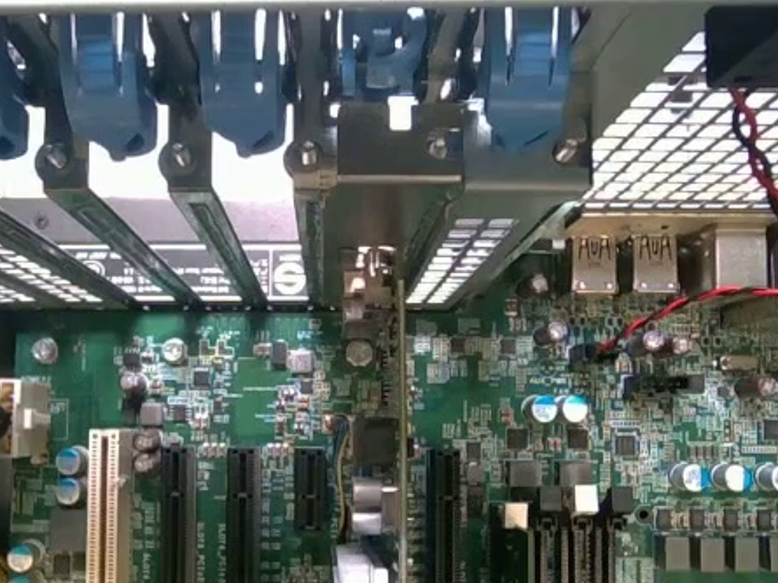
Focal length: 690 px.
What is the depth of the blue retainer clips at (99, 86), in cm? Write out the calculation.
True span ≈ 1.2 cm
Endpoints: (64, 93), (145, 78)
Span in pixels = √((145 − 64)² + (93 − 78)²) = 82 px
Depth = focal length × true span / span in pixels = 690 × 1.2 / 82 = 10.1 cm
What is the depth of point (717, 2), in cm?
6.9
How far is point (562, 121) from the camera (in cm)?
9.9
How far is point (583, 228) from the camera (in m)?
0.19
